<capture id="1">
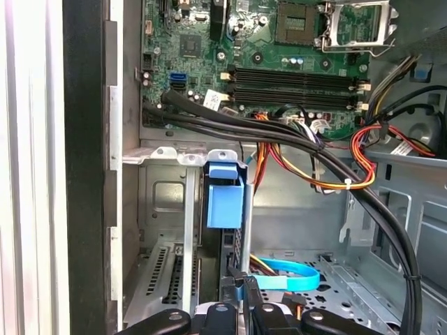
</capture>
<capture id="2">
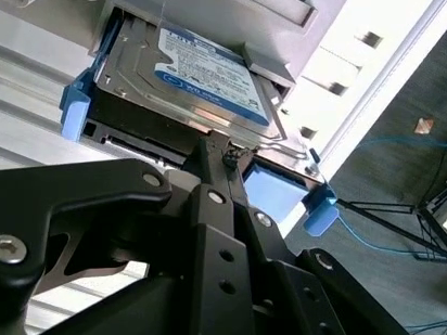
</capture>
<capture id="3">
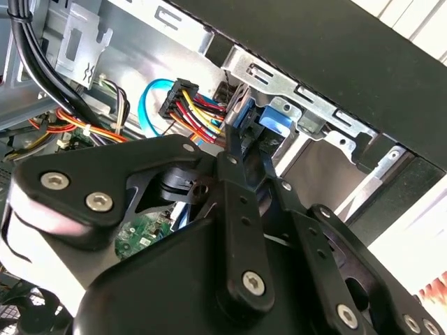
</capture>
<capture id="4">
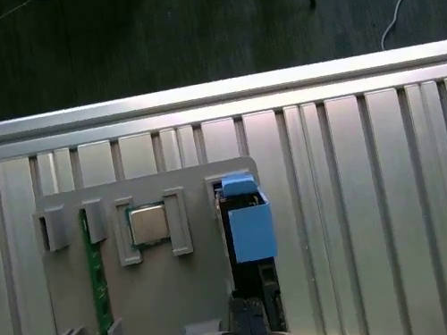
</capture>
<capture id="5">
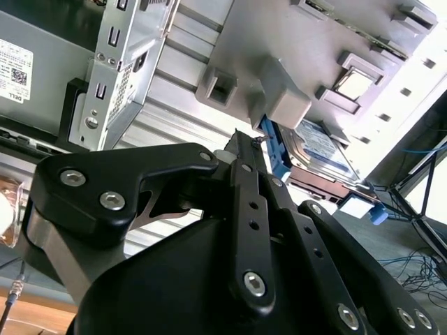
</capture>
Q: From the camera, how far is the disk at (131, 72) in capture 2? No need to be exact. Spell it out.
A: Eighteen centimetres
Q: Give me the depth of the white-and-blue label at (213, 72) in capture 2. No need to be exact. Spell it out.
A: Twenty-three centimetres
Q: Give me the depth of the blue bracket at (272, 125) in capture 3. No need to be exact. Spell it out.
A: Fifteen centimetres
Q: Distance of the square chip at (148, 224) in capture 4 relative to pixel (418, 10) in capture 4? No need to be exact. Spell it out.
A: One hundred twenty-seven centimetres
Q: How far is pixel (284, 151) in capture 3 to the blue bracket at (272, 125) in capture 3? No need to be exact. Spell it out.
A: Two centimetres
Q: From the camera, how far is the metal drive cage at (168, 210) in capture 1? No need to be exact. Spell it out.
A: Thirty-two centimetres
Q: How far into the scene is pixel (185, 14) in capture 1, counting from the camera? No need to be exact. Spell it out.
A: Twenty-eight centimetres
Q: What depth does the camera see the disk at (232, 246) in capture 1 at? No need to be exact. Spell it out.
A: Eighteen centimetres
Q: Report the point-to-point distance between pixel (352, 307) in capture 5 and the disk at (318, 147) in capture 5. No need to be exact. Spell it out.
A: Twenty-five centimetres
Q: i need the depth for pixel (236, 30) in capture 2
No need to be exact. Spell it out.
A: Twenty-nine centimetres
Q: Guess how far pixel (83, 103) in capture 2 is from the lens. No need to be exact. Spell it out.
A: Fifteen centimetres
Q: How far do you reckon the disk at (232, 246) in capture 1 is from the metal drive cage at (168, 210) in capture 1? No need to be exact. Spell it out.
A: Sixteen centimetres
